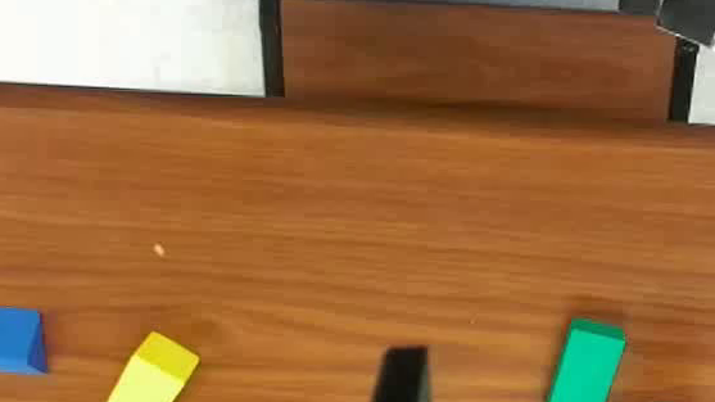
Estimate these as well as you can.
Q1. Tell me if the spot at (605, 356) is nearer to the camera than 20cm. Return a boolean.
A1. false

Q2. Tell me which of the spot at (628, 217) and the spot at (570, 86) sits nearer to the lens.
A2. the spot at (628, 217)

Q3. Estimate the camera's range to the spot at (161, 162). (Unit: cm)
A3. approx. 49.3cm

